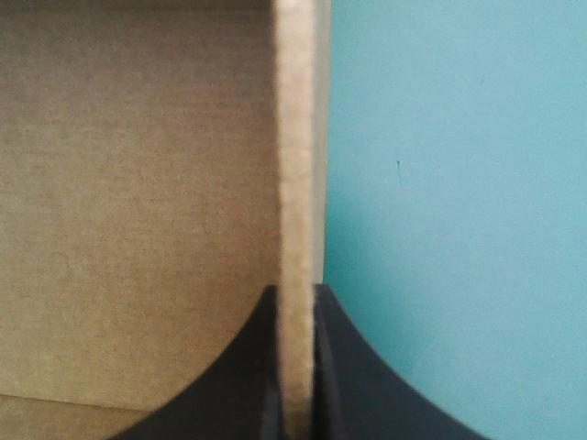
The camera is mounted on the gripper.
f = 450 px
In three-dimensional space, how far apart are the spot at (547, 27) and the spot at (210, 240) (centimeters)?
32.5
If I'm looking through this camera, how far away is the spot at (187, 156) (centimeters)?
14.6
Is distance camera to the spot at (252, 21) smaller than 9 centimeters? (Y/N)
N
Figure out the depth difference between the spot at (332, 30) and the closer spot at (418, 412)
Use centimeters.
31.2
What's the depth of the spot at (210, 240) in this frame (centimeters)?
15.2
